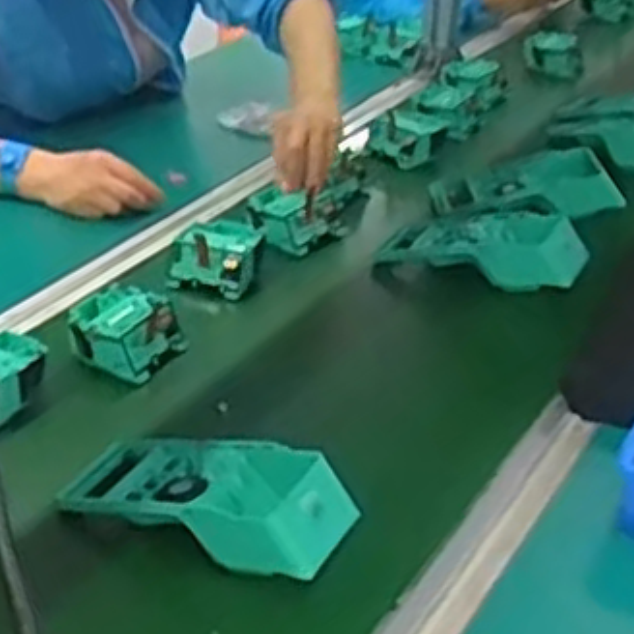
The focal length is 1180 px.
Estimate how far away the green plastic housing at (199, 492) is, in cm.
76.3
